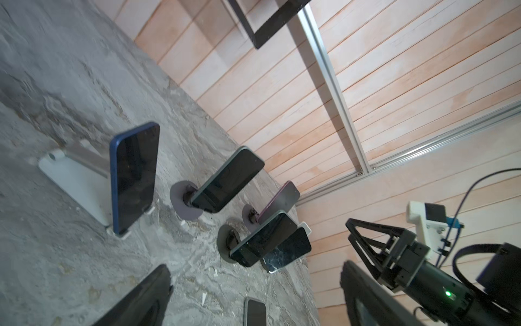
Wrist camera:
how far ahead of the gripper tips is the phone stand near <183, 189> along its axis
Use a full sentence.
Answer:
Ignoring sideways offset, the phone stand near <183, 189> is ahead of the fingertips along the gripper's axis by 27 cm.
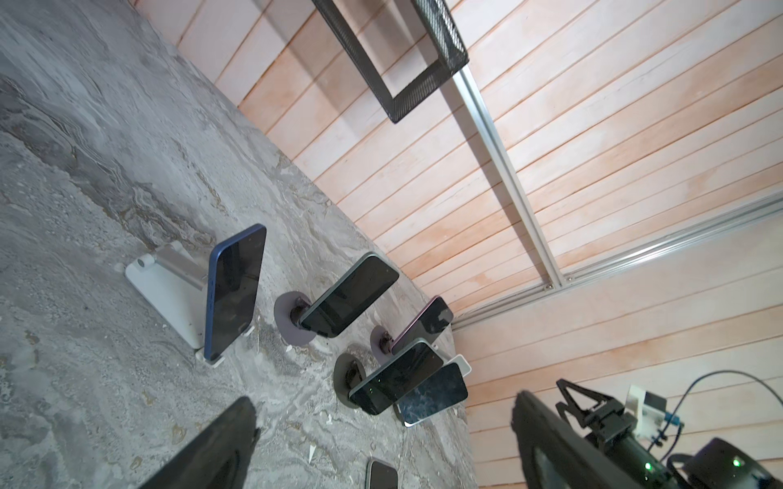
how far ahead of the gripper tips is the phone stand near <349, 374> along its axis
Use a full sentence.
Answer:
Ignoring sideways offset, the phone stand near <349, 374> is ahead of the fingertips along the gripper's axis by 28 cm.
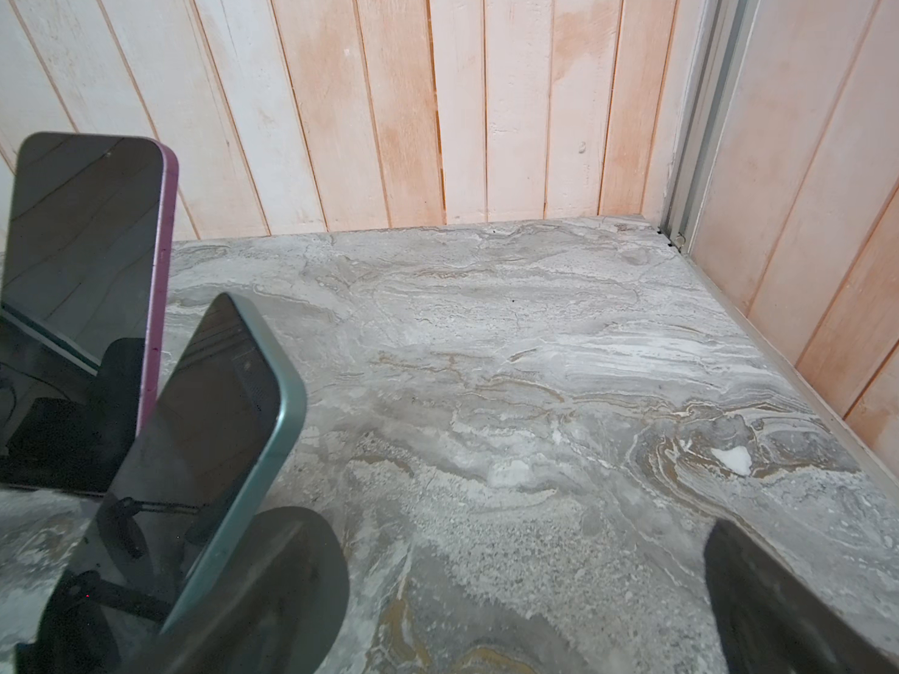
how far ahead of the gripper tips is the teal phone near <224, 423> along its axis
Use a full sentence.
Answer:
Ignoring sideways offset, the teal phone near <224, 423> is ahead of the fingertips along the gripper's axis by 3 cm.
